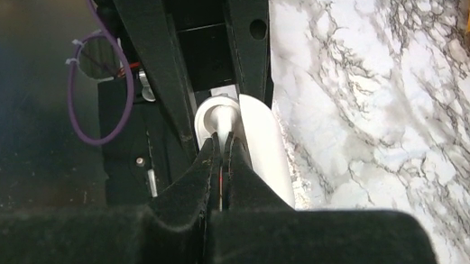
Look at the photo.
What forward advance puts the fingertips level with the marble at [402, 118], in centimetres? 20.3
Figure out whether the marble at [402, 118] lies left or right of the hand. right
